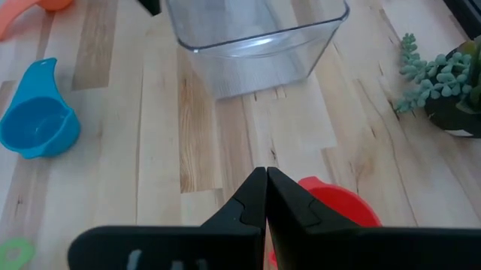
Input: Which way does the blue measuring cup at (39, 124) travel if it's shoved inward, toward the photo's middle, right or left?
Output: right
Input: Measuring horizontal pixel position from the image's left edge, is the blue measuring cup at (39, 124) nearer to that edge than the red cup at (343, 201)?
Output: yes
